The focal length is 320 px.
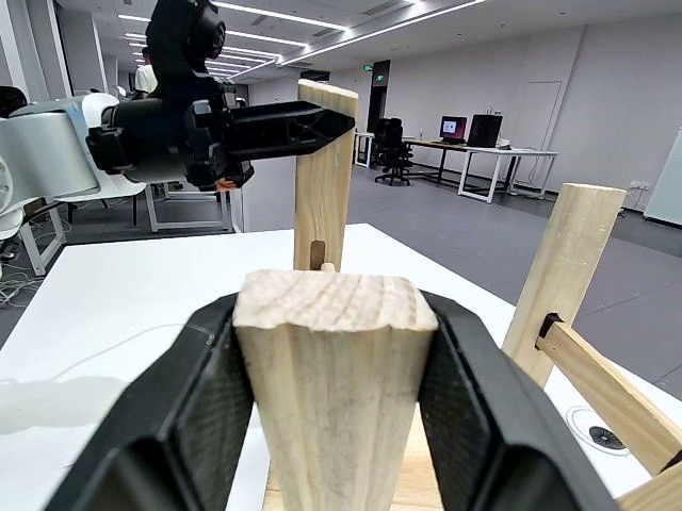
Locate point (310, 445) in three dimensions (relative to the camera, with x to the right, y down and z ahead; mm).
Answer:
(-8, 45, 84)

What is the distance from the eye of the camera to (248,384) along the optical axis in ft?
0.254

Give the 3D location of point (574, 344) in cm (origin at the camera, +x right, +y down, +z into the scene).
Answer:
(14.4, 4.3, 19.8)

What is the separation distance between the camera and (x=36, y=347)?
0.363 metres

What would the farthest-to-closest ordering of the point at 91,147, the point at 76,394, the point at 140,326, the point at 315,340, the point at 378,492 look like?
1. the point at 140,326
2. the point at 76,394
3. the point at 91,147
4. the point at 378,492
5. the point at 315,340

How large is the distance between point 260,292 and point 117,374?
13.71 inches

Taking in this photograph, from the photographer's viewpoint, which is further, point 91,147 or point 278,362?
point 91,147

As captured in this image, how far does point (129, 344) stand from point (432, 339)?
41.1 centimetres

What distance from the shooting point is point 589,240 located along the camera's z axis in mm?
205

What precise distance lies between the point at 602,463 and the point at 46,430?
473 mm

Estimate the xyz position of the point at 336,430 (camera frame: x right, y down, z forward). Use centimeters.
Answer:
(-0.1, 3.9, 8.2)

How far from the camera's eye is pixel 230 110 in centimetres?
18.7

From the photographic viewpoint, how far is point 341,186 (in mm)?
209

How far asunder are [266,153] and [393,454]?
17.3 cm

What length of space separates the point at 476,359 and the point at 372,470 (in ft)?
0.167

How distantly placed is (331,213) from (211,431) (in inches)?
6.70

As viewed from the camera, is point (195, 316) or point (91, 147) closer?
point (195, 316)

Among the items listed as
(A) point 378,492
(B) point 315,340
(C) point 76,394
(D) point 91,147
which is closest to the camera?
(B) point 315,340

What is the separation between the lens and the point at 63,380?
322mm

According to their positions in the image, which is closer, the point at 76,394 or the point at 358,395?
the point at 358,395

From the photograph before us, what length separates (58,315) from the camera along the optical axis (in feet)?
1.375

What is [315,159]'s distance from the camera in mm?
201

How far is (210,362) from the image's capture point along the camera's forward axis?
2.38 inches
